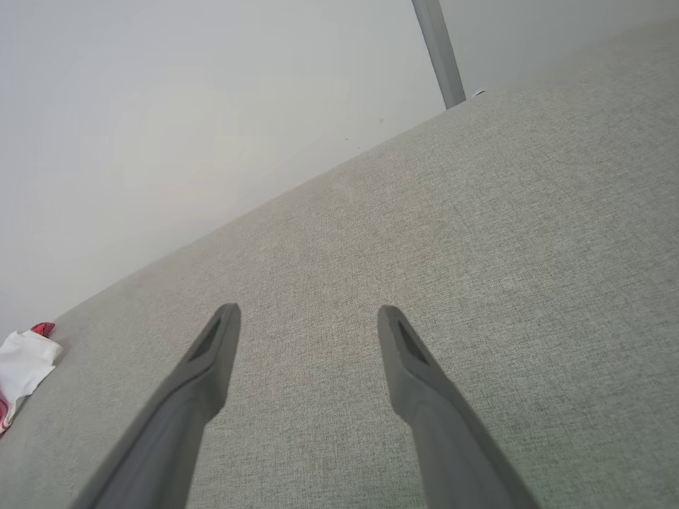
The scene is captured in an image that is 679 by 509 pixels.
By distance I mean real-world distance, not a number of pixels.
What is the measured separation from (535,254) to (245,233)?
292 mm

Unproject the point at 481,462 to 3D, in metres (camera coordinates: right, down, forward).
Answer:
(0.025, 0.037, 0.065)

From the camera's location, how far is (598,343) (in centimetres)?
16.5

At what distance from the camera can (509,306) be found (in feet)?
0.638

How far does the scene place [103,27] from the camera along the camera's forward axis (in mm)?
484

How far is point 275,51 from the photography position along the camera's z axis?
0.532m

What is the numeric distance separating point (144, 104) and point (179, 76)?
81 millimetres

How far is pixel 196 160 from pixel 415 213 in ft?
1.614

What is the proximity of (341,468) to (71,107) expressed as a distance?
688 millimetres

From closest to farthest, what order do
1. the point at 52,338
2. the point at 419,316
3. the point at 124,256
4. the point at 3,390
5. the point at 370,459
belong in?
the point at 370,459 < the point at 419,316 < the point at 3,390 < the point at 52,338 < the point at 124,256

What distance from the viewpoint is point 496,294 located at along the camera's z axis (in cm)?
20.2

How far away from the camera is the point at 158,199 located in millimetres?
657

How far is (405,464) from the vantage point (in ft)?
0.543

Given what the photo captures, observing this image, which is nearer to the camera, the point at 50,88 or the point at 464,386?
the point at 464,386

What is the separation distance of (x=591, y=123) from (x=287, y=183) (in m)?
0.489

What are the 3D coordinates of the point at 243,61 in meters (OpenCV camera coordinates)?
(-0.152, -0.306, 0.535)

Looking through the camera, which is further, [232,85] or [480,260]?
[232,85]

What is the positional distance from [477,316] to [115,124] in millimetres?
647

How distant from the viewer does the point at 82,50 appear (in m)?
0.497

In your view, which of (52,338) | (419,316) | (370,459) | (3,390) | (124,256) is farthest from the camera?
(124,256)

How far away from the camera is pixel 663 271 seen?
0.569ft

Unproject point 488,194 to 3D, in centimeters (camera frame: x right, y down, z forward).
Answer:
(10.5, -4.3, 26.0)

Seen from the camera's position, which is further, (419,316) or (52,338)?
(52,338)
